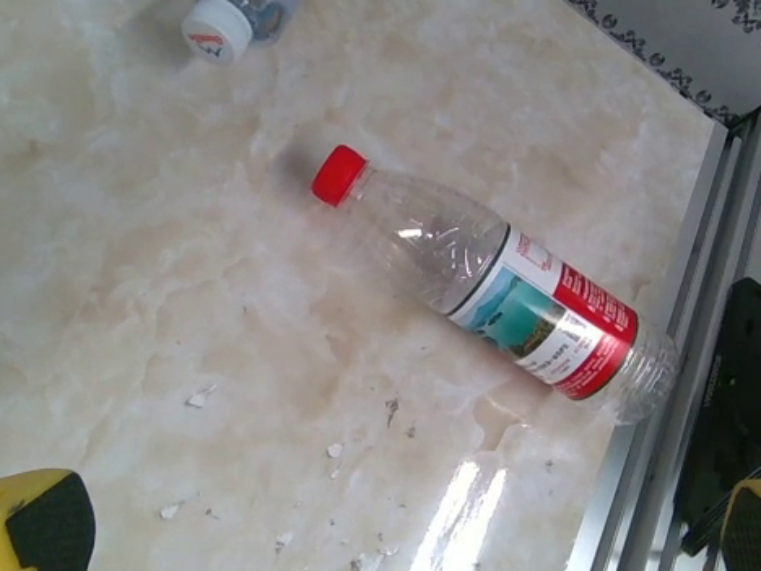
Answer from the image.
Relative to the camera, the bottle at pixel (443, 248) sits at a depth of 34 centimetres.
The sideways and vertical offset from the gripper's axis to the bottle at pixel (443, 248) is 2 centimetres right and 7 centimetres down.
